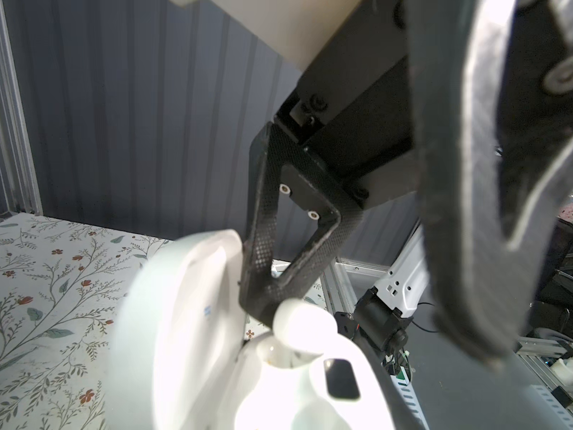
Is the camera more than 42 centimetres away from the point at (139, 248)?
yep
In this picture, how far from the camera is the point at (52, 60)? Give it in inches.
19.5
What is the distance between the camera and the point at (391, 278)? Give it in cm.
38.3
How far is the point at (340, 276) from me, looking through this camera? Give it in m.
0.665
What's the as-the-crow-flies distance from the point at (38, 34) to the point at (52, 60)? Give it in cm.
4.0
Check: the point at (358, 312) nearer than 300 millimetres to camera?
nope
